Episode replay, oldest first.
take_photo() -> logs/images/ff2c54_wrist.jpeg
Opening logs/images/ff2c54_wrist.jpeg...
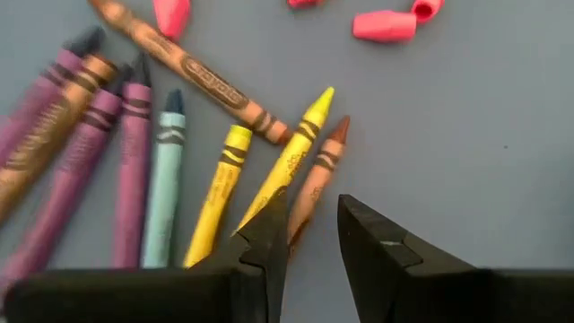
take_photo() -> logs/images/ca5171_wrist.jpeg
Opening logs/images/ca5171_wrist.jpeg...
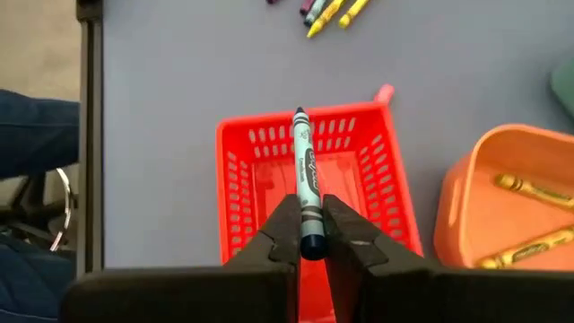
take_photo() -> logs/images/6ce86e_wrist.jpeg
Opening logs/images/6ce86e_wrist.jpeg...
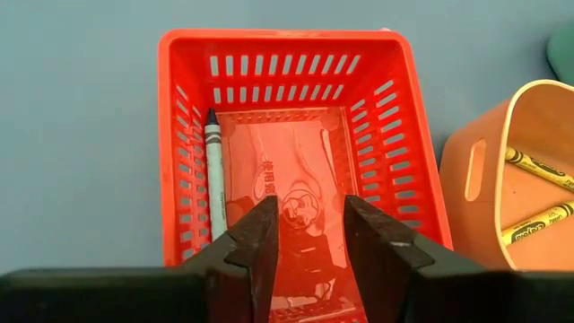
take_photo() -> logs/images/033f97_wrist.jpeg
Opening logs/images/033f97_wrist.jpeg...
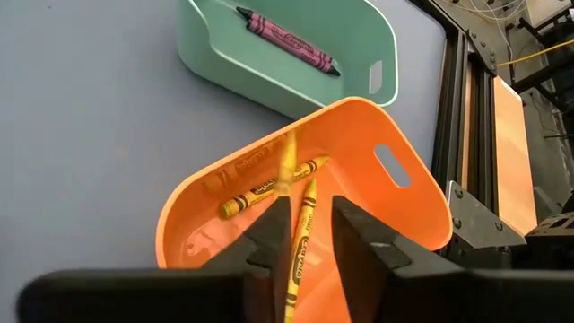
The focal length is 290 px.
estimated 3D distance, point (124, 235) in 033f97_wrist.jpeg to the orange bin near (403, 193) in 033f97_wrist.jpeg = 17 cm
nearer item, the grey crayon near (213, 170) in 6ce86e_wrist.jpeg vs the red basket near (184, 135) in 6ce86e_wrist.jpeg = the red basket
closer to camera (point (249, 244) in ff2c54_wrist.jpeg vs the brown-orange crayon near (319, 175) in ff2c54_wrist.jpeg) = point (249, 244) in ff2c54_wrist.jpeg
